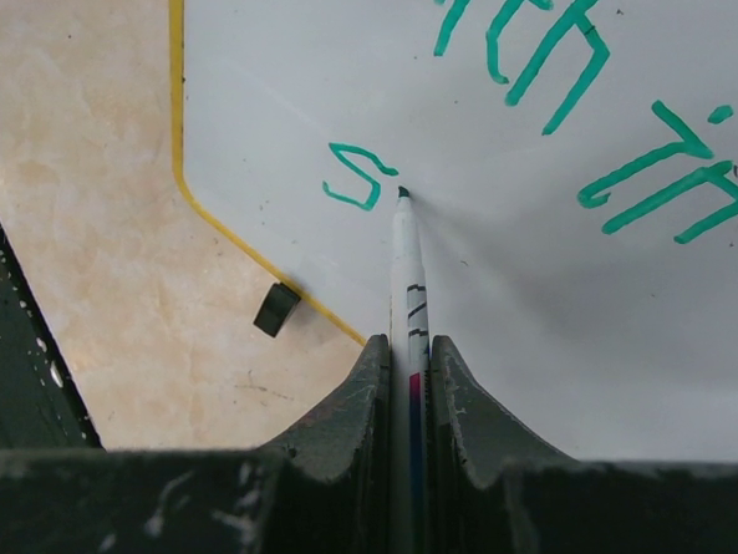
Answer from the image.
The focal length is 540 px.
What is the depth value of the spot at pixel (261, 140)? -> 20.2 centimetres.
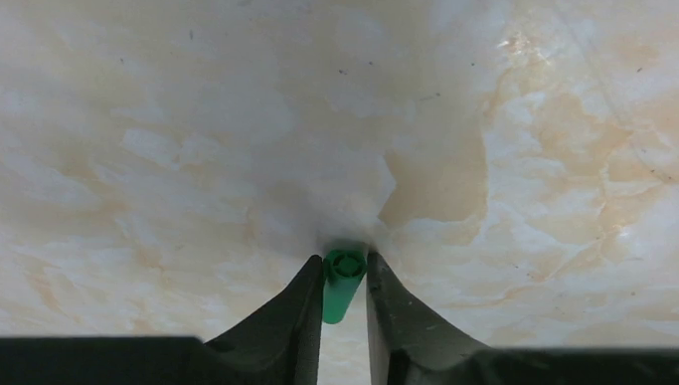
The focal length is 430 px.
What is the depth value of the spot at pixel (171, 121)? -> 11.2 centimetres.
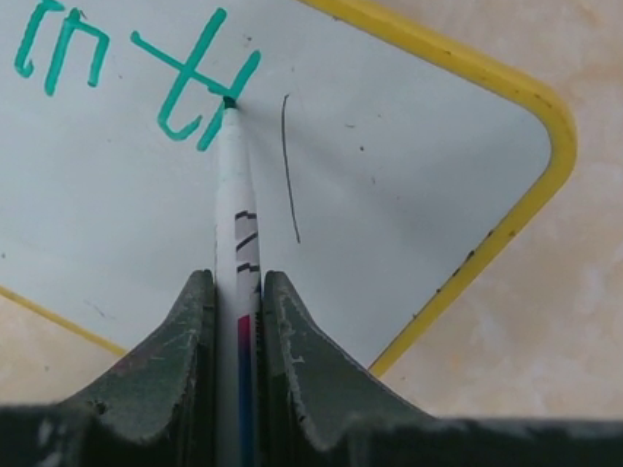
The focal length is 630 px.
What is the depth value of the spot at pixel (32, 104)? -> 19.8 centimetres.
